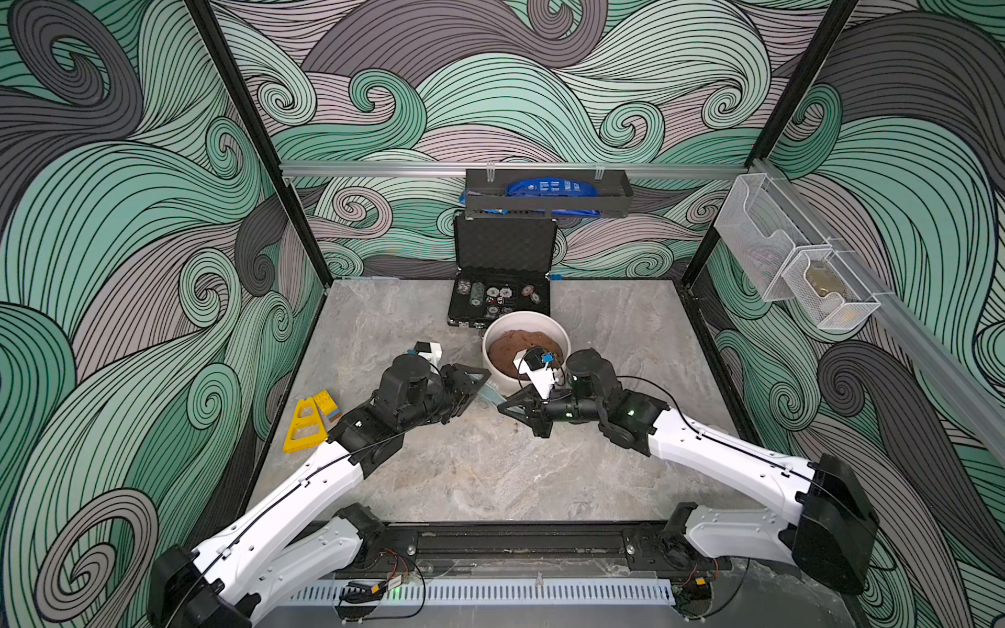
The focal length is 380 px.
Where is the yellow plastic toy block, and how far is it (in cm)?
(310, 412), 93.2 cm
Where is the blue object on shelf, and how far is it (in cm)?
(519, 189), 94.7 cm
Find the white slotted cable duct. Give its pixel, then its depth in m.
(487, 591), 0.710 m
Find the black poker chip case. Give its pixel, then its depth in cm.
(515, 255), 115.2 cm
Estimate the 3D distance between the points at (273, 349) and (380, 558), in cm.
57.0
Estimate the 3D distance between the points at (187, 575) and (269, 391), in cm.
59.4
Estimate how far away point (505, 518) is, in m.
0.789
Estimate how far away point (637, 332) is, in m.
1.109
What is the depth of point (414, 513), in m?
0.795
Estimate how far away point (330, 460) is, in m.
0.491
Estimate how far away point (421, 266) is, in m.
1.228
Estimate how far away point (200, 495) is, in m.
0.732
